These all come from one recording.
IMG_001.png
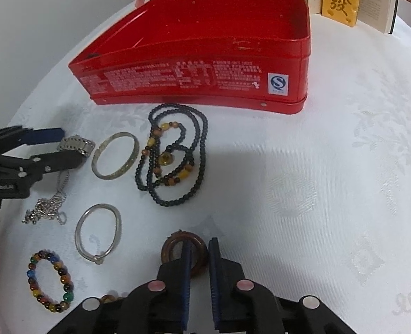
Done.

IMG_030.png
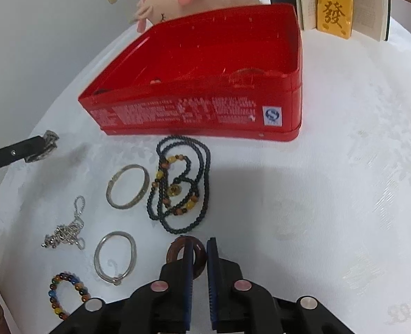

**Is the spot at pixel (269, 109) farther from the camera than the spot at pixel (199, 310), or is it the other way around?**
The spot at pixel (269, 109)

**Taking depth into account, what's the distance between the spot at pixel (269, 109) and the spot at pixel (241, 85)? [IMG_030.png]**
Approx. 2.9 centimeters

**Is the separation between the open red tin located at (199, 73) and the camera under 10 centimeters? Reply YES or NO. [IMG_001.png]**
NO

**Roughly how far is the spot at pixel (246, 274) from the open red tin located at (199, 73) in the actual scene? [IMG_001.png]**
Approx. 14.7 centimeters

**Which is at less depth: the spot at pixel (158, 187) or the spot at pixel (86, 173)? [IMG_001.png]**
The spot at pixel (158, 187)

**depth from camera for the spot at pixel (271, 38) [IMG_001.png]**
Approx. 11.5 centimeters

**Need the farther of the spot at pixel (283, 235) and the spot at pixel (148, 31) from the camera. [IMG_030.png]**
The spot at pixel (148, 31)

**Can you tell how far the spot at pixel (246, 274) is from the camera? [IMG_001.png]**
Approx. 11.0 centimeters

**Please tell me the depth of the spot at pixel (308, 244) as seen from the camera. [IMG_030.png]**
Approx. 12.6 centimeters

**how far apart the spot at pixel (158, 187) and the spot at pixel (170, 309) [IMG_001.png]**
Approx. 10.0 centimeters

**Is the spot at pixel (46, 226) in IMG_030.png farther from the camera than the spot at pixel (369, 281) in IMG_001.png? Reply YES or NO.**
YES

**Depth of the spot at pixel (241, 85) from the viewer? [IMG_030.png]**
Approx. 14.6 centimeters

